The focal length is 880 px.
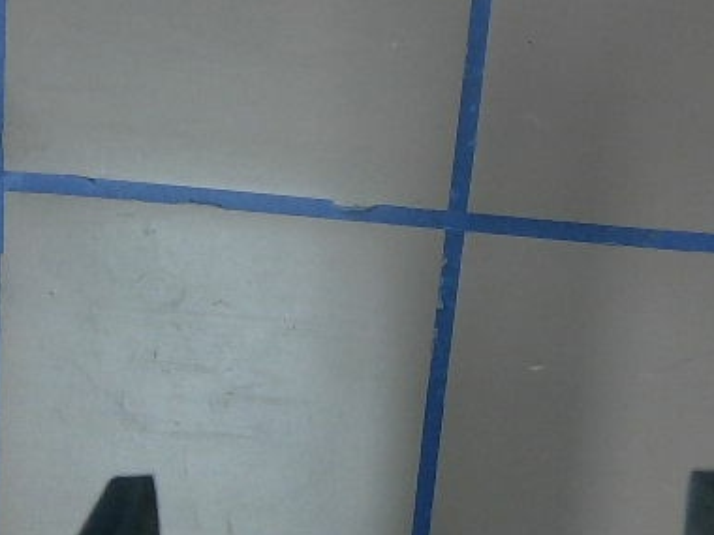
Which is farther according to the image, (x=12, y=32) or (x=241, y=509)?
(x=241, y=509)

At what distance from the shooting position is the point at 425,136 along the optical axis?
0.45m

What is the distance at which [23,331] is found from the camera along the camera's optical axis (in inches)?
18.51

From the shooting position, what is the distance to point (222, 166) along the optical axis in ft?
1.49

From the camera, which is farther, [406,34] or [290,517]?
[290,517]

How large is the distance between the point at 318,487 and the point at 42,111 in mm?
246

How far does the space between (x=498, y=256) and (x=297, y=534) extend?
0.618 feet

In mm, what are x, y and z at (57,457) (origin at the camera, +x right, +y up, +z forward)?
(-164, -104, 481)

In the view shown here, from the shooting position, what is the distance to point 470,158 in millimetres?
448

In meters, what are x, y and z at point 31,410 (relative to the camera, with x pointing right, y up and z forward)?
(-0.177, -0.078, 0.477)

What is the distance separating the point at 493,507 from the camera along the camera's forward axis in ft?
1.57

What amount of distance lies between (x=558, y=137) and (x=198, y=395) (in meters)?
0.23

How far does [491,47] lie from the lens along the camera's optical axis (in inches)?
17.30

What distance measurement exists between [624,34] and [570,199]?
0.279 ft

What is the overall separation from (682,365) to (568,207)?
0.10m

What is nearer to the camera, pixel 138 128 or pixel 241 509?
pixel 138 128

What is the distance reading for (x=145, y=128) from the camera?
1.481 feet

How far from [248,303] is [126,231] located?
0.242 feet

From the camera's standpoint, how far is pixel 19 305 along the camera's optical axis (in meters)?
0.47

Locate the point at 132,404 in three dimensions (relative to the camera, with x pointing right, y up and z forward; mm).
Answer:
(-121, -74, 475)

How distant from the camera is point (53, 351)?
18.56 inches
